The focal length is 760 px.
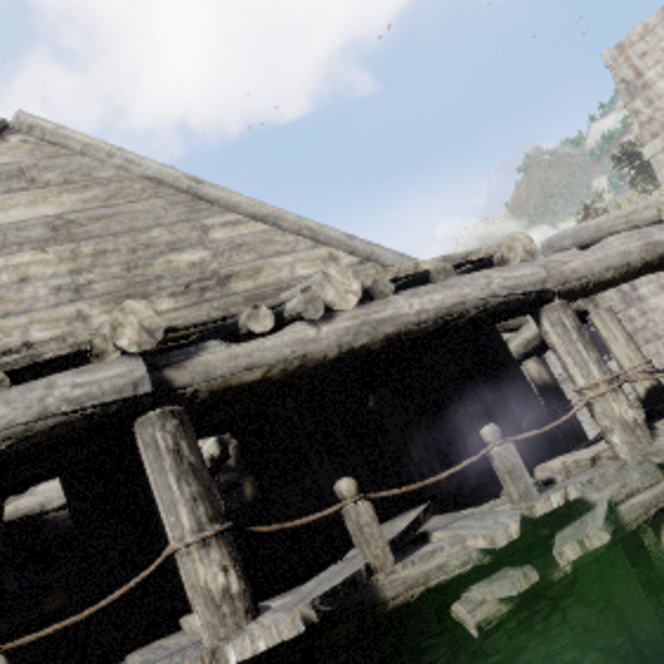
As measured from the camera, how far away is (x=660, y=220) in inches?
350

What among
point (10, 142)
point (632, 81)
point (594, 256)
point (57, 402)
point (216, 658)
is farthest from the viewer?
point (632, 81)

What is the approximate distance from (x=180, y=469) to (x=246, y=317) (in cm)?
155

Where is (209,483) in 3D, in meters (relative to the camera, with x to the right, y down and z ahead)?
(-0.90, 1.17, 6.16)

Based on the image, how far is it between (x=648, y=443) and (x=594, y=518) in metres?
1.35

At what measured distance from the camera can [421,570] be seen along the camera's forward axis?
20.5 feet

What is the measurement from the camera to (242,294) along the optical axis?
9484mm

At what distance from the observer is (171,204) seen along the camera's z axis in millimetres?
9601

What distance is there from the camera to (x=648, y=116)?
19.1m

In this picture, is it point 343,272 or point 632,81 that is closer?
point 343,272

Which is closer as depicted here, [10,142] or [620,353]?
[10,142]

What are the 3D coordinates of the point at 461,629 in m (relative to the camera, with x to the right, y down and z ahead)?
(1.49, 3.33, 8.44)

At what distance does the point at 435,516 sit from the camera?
26.3 feet

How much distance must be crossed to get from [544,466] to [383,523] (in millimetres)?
2000

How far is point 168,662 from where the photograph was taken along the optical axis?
5782 millimetres

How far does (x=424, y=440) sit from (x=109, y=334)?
24.2 ft

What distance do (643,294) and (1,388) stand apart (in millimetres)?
19629

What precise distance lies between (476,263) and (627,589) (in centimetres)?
446

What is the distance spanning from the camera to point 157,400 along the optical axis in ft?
21.0

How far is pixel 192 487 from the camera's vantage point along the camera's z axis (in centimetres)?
600

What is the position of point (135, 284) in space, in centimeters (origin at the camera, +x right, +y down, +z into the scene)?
(-216, -55, 921)

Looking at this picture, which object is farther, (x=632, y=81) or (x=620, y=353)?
(x=632, y=81)

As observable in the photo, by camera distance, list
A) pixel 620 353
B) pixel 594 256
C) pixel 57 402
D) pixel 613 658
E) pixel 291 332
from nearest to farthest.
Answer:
1. pixel 57 402
2. pixel 291 332
3. pixel 594 256
4. pixel 613 658
5. pixel 620 353
